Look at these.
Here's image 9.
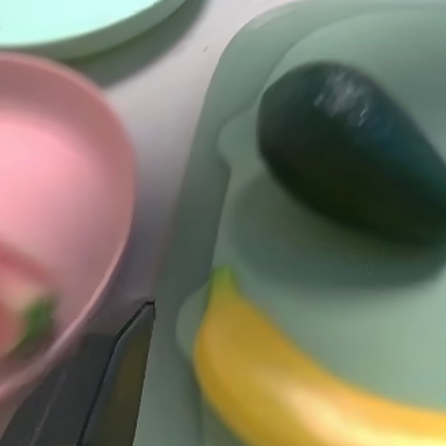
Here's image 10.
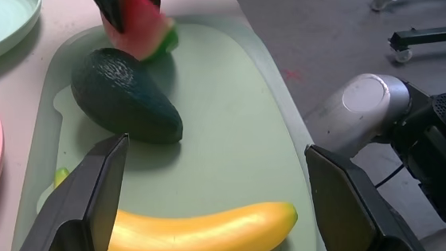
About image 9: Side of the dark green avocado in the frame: right.
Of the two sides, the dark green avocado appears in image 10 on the left.
